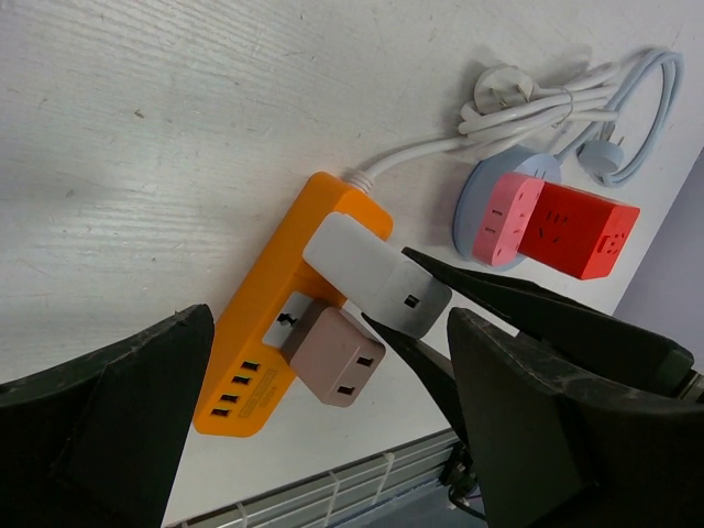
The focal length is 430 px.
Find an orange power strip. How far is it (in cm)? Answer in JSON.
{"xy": [248, 376], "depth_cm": 23.8}
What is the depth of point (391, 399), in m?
0.403
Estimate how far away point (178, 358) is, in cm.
12.2
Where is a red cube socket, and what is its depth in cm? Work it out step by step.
Position in the image: (578, 230)
Edge pixels: (562, 270), (593, 195)
Span in the image = sqrt((593 - 562)^2 + (270 - 195)^2) = 81 px
Physical span ≈ 5.8 cm
Depth = focal length * physical span / span in the image = 430 * 5.8 / 81 = 30.8 cm
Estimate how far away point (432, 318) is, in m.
0.217
